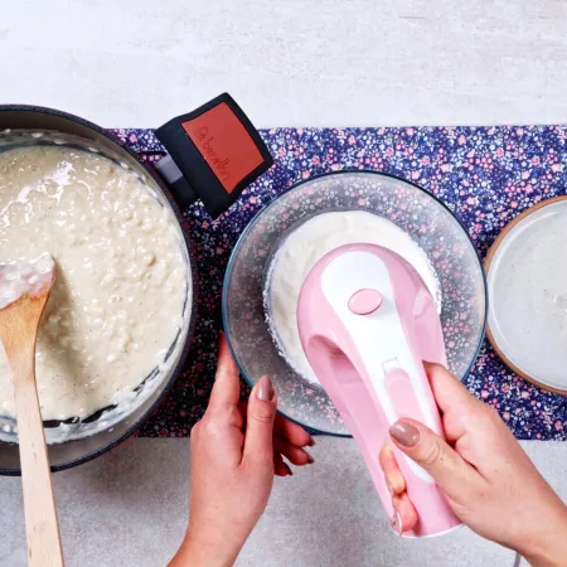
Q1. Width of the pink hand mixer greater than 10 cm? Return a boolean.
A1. false

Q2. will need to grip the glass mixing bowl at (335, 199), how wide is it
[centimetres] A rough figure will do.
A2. 19 cm

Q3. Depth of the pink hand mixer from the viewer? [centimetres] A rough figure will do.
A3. 55 cm

